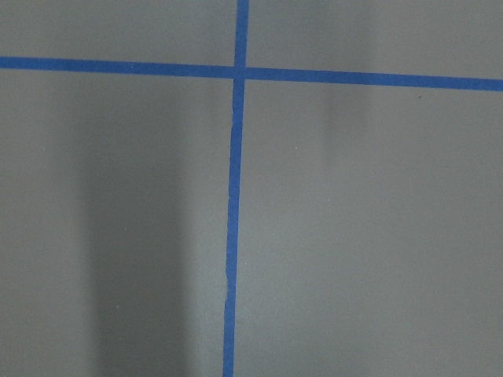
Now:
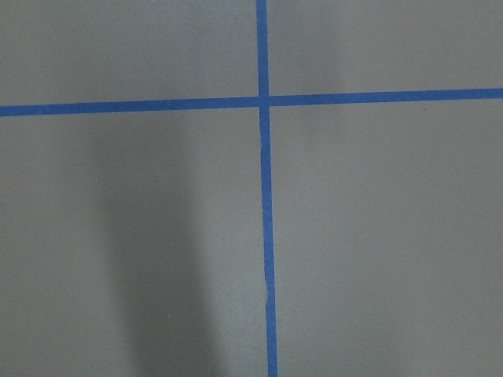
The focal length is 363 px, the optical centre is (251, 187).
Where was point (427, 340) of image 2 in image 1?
[400, 354]
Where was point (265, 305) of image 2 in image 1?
[224, 302]
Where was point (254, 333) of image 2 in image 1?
[210, 332]
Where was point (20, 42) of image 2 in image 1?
out of view
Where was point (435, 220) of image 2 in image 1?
[420, 223]
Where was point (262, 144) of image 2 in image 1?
[234, 123]
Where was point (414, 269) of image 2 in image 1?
[392, 276]
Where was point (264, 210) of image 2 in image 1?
[230, 198]
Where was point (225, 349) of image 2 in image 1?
[177, 347]
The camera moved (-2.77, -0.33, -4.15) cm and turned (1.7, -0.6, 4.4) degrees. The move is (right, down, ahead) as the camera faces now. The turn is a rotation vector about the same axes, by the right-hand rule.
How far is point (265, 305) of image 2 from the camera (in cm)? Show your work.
Match in image 1: (224, 302)
Lens distortion: small
Without the rotation = (224, 302) rotated by (-1.7, 0.6, -4.4) degrees = (237, 315)
Shift in x = 237 - 265 = -28 px
Pixels from centre = 237 - 251 = -14 px
Depth = (focal length · move right - pixels from centre · move ahead) / shift = (363 · (-2.77) - (-14) · (-4.15)) / (-28) = (-1005.51 - 58.1) / (-28) = -1063.61 / (-28) = 38.0 cm
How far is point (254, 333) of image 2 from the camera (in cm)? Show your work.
Match in image 1: (210, 332)
Lens distortion: small
Without the rotation = (210, 332) rotated by (-1.7, 0.6, -4.4) degrees = (225, 347)
Shift in x = 225 - 254 = -29 px
Pixels from centre = 225 - 251 = -26 px
Depth = (focal length · move right - pixels from centre · move ahead) / shift = (363 · (-2.77) - (-26) · (-4.15)) / (-29) = (-1005.51 - 107.9) / (-29) = -1113.41 / (-29) = 38.4 cm
